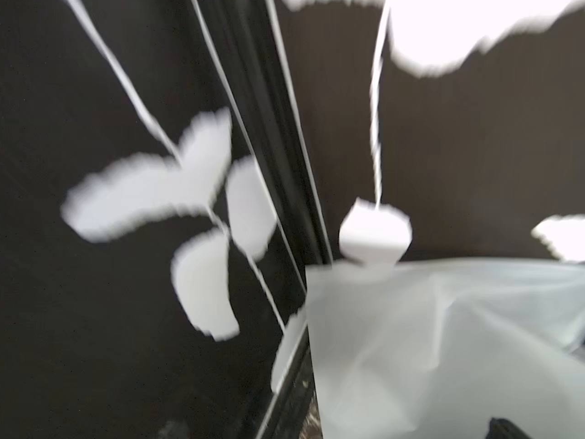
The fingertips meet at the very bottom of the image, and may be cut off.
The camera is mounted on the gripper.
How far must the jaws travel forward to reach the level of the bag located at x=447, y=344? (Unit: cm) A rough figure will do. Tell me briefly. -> Approx. 13 cm.
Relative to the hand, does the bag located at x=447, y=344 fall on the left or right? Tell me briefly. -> Right!
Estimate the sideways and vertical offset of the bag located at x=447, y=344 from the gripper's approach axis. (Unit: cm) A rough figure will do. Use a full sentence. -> The gripper should go 9 cm to the right and 8 cm down.
